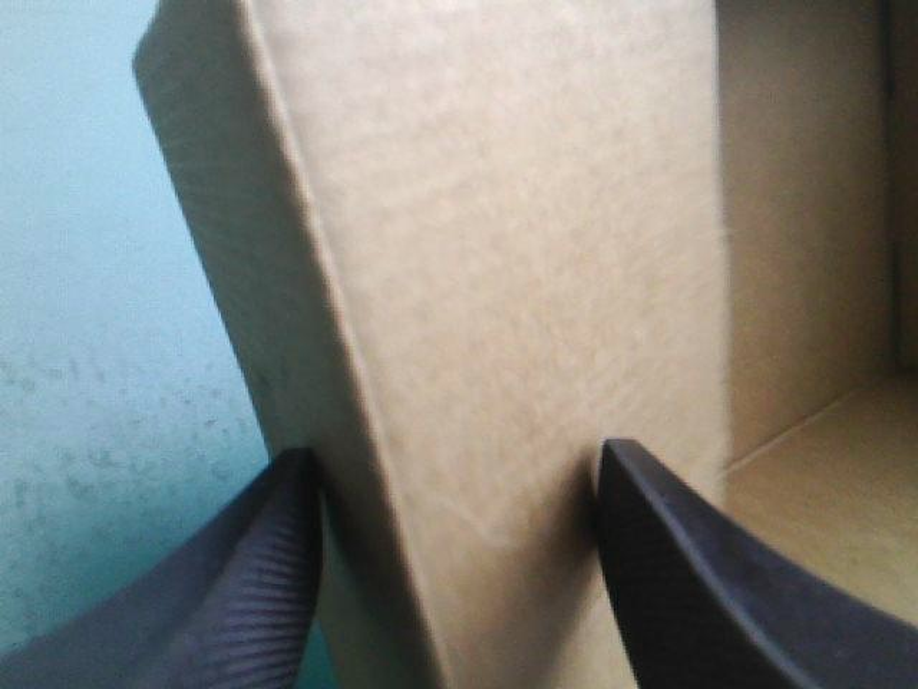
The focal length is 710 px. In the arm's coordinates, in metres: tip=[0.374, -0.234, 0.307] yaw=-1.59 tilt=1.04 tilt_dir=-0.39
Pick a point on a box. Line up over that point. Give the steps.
Box: pixel (517, 287)
Where the gripper would land: (462, 495)
Error right in the picture ~ -0.009 m, after correcting for the viewing angle (in raw pixels, the point is right of the landing spot)
Error up in the picture ~ 0.020 m
Picture right, in the arm's axes = (cos(yaw), sin(yaw)) = (cos(-1.59), sin(-1.59)) = (-0.019, -1.000)
Picture up, in the arm's axes = (-sin(yaw), cos(yaw)) = (1.000, -0.019)
Move = error right * picture right + error up * picture up = -0.009 * (-0.019, -1.000) + 0.020 * (1.000, -0.019) = (0.020, 0.009) m
New position = tip + move = (0.374, -0.234) + (0.020, 0.009) = (0.394, -0.225) m
Length of the move = sqrt(0.020**2 + 0.009**2) = 0.022 m
Lined up to begin with (within 0.02 m)? 0.022 >= 0.02, so no
